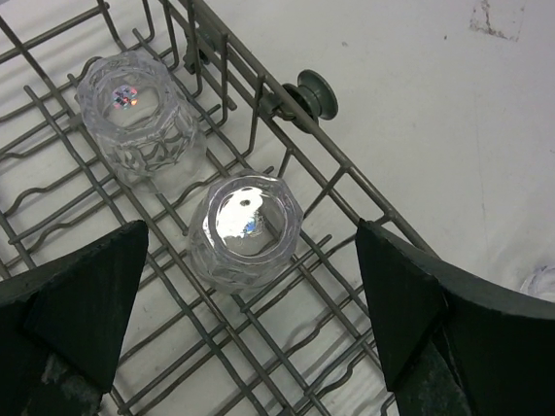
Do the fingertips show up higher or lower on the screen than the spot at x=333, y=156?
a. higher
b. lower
b
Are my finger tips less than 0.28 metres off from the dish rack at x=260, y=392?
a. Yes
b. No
a
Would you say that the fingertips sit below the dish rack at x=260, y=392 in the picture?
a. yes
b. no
b
